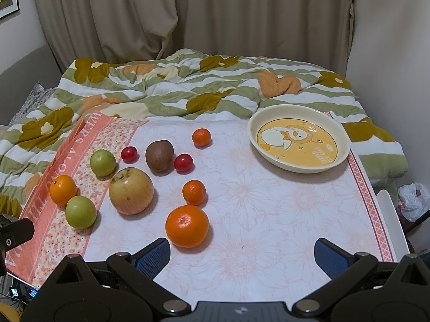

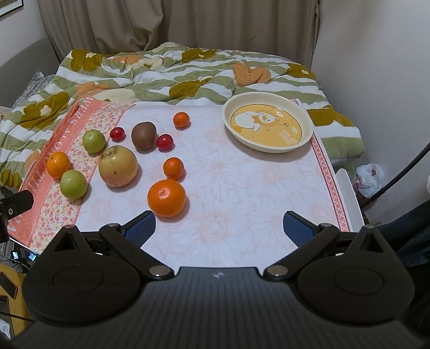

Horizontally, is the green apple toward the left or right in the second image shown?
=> left
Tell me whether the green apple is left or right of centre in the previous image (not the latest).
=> left
